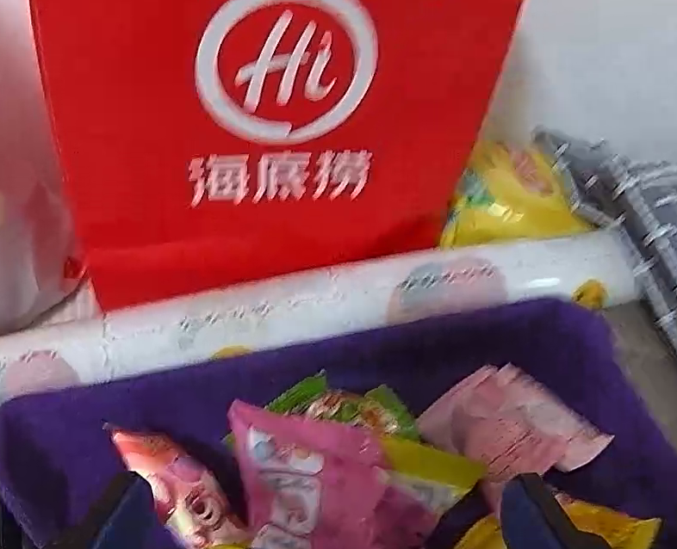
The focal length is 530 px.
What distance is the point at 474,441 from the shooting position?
246 mm

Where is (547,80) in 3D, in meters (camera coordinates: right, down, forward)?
(0.181, -0.174, 0.418)

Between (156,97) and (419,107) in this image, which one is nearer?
(156,97)

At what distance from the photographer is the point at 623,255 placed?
363 mm

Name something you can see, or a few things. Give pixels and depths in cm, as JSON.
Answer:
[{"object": "purple towel", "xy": [514, 353], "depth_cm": 30.4}]

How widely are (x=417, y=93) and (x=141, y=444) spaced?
0.215 meters

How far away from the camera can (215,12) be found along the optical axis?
0.203 metres

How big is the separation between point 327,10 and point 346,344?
164 mm

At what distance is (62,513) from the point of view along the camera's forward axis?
20.0 cm

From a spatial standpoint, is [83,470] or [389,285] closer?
[83,470]

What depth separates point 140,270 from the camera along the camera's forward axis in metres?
0.289

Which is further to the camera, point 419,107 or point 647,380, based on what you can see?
point 647,380

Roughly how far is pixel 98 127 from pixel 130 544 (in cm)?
19.6

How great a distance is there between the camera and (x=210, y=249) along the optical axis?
29.5 cm

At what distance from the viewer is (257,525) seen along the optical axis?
179 millimetres

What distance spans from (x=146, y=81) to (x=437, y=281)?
188 millimetres

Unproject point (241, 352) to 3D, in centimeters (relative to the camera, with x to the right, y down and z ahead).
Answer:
(-4.8, 3.8, 25.5)

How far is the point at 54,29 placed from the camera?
182 mm
